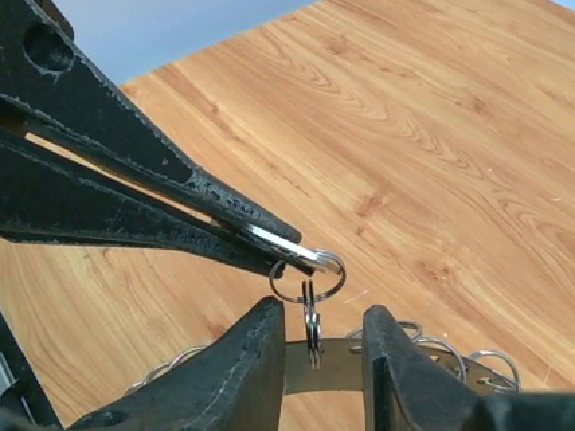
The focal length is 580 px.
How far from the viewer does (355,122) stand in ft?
1.870

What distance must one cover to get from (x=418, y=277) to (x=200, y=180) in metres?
0.328

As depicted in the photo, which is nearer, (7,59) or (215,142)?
(7,59)

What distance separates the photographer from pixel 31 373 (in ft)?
1.344

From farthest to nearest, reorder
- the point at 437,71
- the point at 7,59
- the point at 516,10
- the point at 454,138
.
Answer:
the point at 516,10 → the point at 437,71 → the point at 454,138 → the point at 7,59

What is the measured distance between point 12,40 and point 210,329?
1.106 feet

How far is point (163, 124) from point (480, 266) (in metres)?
0.342

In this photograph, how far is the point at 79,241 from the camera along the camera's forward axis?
0.412 ft

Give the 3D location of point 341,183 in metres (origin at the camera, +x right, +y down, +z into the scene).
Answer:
(0.050, -0.028, 0.512)

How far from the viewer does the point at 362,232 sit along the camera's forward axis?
469mm

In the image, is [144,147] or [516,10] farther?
[516,10]

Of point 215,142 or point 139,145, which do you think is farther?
point 215,142

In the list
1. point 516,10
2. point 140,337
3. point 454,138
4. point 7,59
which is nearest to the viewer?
point 7,59

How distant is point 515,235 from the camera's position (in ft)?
1.481

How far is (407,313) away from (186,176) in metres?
0.313

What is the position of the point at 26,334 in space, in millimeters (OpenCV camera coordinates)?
(-188, 87, 433)

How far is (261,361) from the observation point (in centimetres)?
10.9

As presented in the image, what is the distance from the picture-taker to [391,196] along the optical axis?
1.626 ft

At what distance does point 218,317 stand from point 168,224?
0.307 metres

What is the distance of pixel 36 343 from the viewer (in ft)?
1.401

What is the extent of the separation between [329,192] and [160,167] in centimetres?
38.6

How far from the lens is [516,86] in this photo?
23.28 inches

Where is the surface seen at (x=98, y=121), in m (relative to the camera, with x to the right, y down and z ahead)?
(-0.036, -0.018, 0.116)
